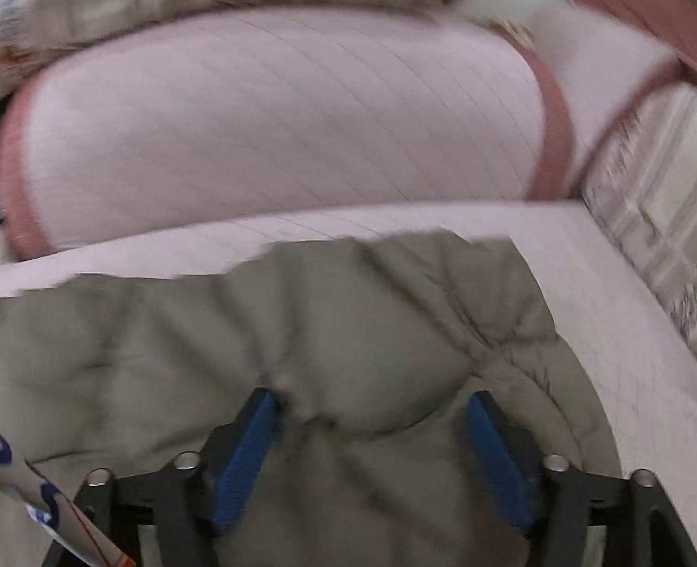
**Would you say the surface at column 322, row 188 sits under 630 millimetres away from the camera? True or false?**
true

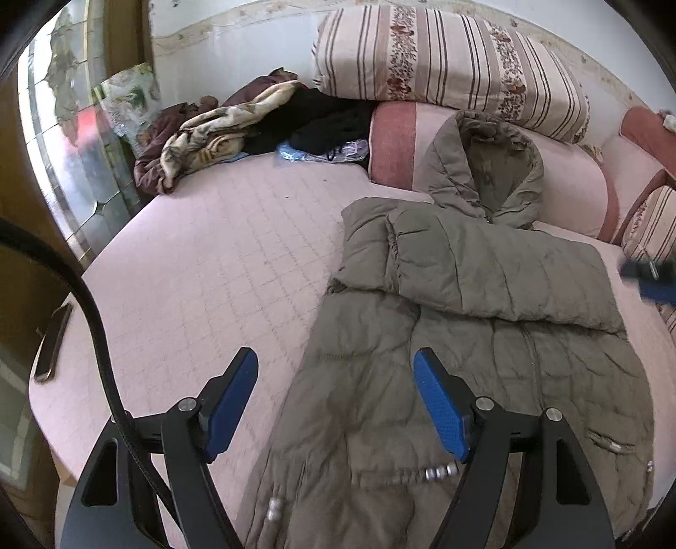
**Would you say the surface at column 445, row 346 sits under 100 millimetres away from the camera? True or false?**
false

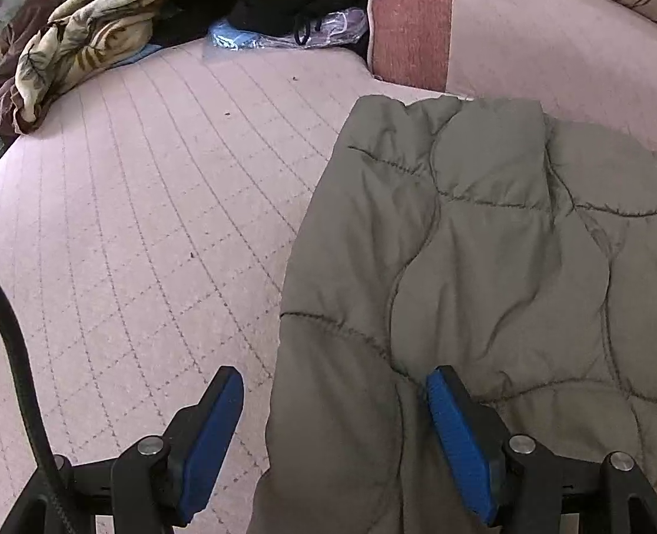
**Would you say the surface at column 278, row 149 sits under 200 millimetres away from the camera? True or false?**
false

